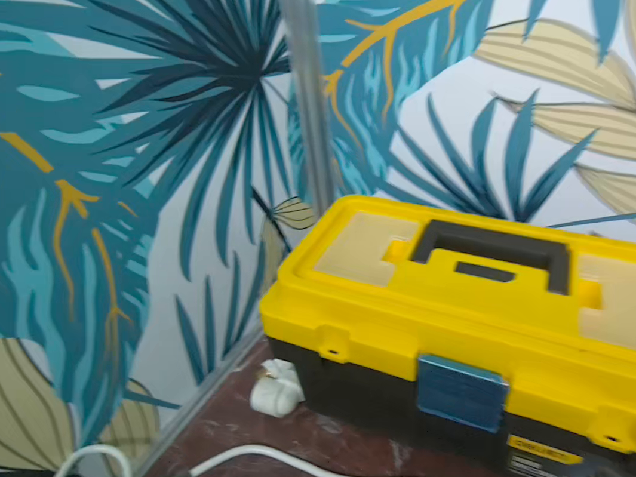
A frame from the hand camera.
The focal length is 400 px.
Input: Hey, which is nearer the camera, the surface at (285, 87) or the surface at (110, 76)?
Output: surface at (110, 76)
Input: How far is the surface at (150, 192) from where the picture was taken? Use m.
Output: 0.432
Input: If I'm looking through this camera, how far away is the surface at (620, 131)? Use m.
Output: 0.409
Input: Which of these two is further from the camera: the surface at (518, 338), the surface at (580, 9)?
Output: surface at (580, 9)
Input: How far apart are the surface at (620, 131) and the surface at (501, 277) in real space, point to point? Use m.
Output: 0.268
Input: What's the 3D distance the surface at (518, 338) to the surface at (580, 9)? Use m.
Output: 0.340
